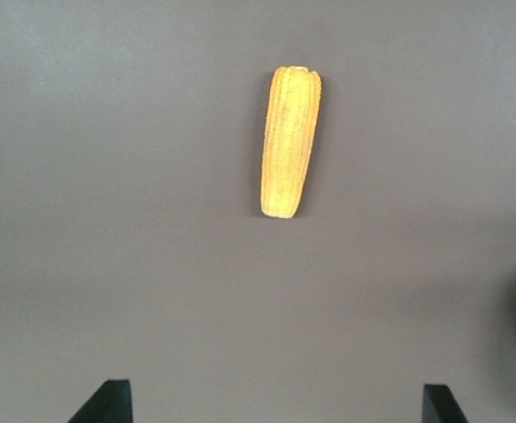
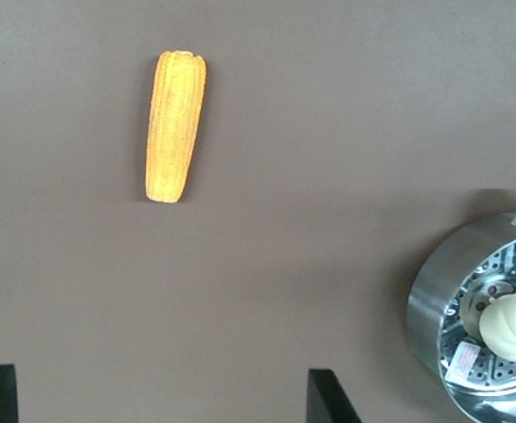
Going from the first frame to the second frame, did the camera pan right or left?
Right
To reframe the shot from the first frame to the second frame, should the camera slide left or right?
Right
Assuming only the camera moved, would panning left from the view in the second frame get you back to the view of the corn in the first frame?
Yes
